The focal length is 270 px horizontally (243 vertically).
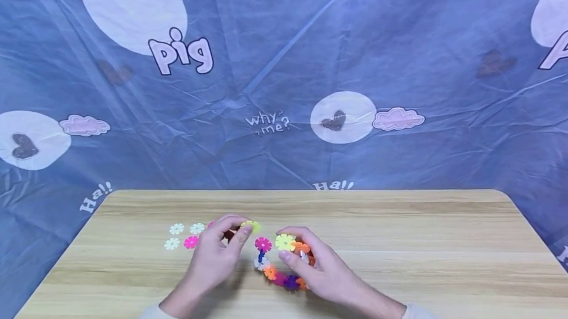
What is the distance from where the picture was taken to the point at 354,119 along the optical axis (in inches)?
20.96

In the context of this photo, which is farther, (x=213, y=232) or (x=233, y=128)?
(x=233, y=128)

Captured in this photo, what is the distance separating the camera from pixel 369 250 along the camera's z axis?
54.1cm

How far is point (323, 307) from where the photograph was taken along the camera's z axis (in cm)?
45.5

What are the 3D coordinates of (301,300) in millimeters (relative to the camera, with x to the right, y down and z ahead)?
(32, 283, 468)

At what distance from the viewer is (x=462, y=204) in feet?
1.998

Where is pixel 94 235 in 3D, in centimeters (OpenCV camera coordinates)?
(-42.5, 19.1, 59.3)

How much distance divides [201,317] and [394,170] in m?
0.511

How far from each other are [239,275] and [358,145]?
38.2 cm

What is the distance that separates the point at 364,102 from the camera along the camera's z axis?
50.6cm

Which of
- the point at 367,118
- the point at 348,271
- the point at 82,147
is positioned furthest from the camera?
the point at 82,147

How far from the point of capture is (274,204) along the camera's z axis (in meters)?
0.654

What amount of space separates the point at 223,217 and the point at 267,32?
12.94 inches

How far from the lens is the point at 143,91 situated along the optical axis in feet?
1.610

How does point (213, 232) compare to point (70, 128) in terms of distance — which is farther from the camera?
point (70, 128)

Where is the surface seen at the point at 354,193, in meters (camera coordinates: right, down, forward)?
(0.176, 0.095, 0.658)

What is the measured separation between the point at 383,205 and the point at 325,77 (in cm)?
35.3

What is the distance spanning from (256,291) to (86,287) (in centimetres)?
32.2

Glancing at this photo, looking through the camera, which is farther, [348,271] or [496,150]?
[496,150]

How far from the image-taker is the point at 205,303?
47.0 centimetres

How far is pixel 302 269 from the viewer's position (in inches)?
14.68

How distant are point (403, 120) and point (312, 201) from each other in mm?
284

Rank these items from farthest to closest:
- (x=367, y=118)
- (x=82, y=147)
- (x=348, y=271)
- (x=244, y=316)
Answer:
1. (x=82, y=147)
2. (x=367, y=118)
3. (x=244, y=316)
4. (x=348, y=271)
